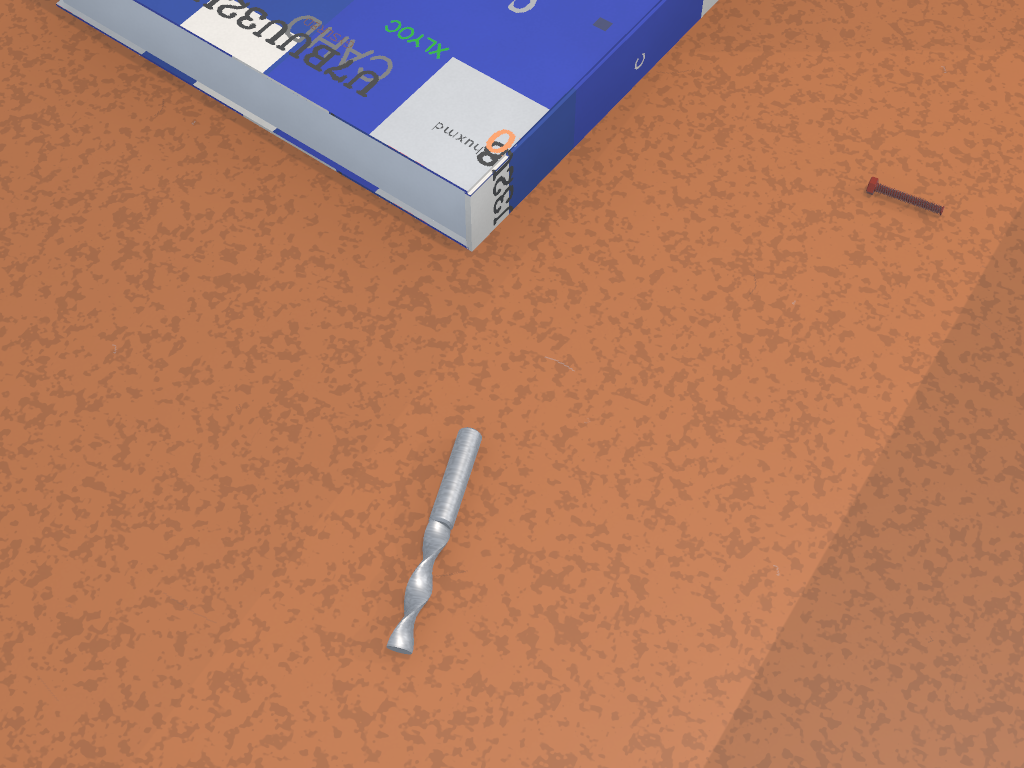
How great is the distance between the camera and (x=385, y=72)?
476mm

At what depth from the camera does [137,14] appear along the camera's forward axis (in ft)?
1.65

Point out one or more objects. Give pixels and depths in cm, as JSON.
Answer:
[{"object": "bolt", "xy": [902, 196], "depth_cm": 48.0}]

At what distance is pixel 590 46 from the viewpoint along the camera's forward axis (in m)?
0.48

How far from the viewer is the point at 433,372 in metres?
0.45

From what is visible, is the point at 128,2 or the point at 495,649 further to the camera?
the point at 128,2

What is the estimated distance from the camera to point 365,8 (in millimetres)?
491

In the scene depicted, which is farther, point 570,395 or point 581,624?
point 570,395

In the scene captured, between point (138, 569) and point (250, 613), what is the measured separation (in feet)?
0.10

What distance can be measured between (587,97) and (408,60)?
0.175ft

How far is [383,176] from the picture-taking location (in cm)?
47.8

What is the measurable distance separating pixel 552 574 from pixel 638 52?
6.81 inches

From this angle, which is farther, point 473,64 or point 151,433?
point 473,64

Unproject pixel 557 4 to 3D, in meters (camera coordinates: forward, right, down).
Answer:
(0.493, 0.014, -0.114)

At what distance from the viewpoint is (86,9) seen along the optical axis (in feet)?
1.71

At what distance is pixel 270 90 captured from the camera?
1.589 feet

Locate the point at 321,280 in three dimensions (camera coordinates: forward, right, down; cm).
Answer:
(46.6, -5.4, -2.9)

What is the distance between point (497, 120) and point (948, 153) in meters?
0.14
